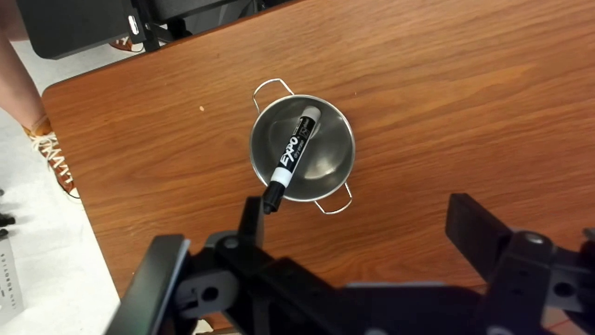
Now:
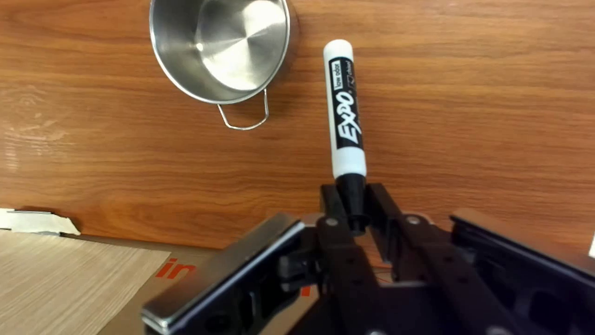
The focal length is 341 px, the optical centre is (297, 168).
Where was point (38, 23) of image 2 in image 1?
[151, 176]
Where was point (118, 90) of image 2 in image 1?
[220, 206]
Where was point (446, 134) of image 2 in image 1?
[487, 164]
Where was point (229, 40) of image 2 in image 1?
hidden
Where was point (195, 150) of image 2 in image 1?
[289, 235]
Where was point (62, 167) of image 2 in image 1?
hidden
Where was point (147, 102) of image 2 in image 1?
hidden
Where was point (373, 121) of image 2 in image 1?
[425, 171]
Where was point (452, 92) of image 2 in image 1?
[480, 132]
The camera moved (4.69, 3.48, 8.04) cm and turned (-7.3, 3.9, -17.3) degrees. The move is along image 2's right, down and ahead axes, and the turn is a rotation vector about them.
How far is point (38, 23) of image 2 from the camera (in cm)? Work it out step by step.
In image 1: (151, 176)
Lens distortion: small
Corrected for the turn = (151, 176) rotated by (7.3, -3.9, 17.3) degrees = (132, 83)
Shift in x = 132 − 38 = 94 px
Pixels from centre = 132 − 297 = -165 px
Depth = (focal length × move right − pixels from centre × move ahead) / shift = (341 × 4.69 − (-165) × 8.04) / 94 = (1599.29 − (-1326.6)) / 94 = 2925.89 / 94 = 31.1 cm
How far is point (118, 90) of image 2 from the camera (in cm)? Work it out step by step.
In image 1: (220, 206)
Lens distortion: small
Corrected for the turn = (220, 206) rotated by (7.3, -3.9, 17.3) degrees = (194, 135)
Shift in x = 194 − 118 = 76 px
Pixels from centre = 194 − 297 = -103 px
Depth = (focal length × move right − pixels from centre × move ahead) / shift = (341 × 4.69 − (-103) × 8.04) / 76 = (1599.29 − (-828.12)) / 76 = 2427.41 / 76 = 31.9 cm
